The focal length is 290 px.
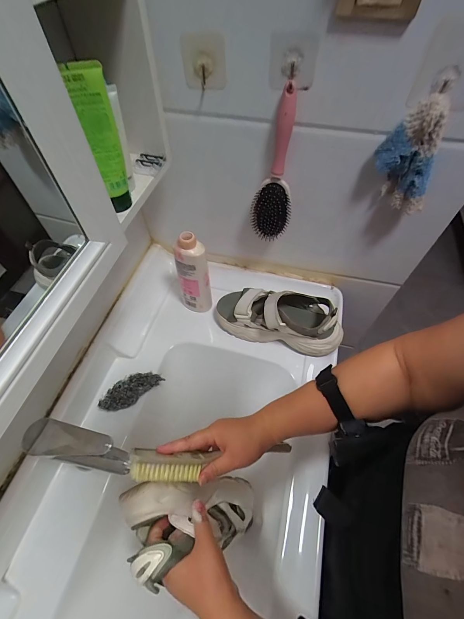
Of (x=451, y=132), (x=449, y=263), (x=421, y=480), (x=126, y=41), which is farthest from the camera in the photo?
(x=449, y=263)

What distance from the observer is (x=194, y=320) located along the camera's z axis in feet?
2.132

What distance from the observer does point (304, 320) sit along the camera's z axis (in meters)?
0.598

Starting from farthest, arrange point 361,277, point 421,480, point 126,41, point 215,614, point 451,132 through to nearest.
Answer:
point 361,277
point 451,132
point 126,41
point 215,614
point 421,480

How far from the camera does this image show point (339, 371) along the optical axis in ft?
1.258

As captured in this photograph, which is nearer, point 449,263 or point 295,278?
point 295,278

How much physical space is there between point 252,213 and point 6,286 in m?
1.664

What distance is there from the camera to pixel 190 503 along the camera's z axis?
37.6cm

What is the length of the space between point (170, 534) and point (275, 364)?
33.2cm

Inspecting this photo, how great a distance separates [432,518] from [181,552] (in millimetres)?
275

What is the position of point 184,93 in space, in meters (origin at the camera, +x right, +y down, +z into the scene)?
(-0.070, -0.314, 0.422)

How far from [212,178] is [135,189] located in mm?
194

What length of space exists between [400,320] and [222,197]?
1234 millimetres

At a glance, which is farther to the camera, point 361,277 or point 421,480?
point 361,277

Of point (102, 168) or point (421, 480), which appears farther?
point (102, 168)

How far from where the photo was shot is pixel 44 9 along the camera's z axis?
32.9 cm

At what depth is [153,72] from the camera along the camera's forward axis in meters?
0.362

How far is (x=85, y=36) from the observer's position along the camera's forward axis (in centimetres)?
34.7

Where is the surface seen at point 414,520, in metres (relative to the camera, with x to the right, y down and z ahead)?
(0.147, 0.170, 0.233)

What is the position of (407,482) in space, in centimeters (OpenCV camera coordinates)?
(15.7, 15.5, 25.9)

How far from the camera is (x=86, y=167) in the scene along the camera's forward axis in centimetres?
26.7

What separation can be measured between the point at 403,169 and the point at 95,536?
2.579ft

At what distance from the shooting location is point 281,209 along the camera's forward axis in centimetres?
49.0
